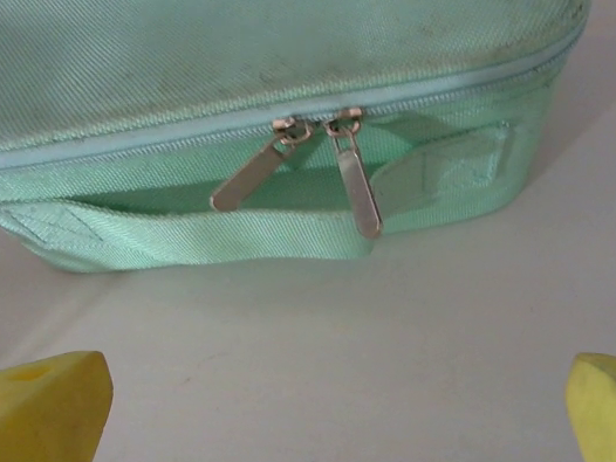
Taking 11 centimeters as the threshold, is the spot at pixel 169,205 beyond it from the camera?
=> Yes.
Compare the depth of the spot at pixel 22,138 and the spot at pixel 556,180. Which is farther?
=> The spot at pixel 556,180.
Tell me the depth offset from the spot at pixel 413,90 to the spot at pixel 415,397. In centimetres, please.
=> 3.1 centimeters.
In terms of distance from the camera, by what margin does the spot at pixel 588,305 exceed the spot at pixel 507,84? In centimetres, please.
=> 3.1 centimeters.
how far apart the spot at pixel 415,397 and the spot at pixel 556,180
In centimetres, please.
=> 12.0 centimeters.
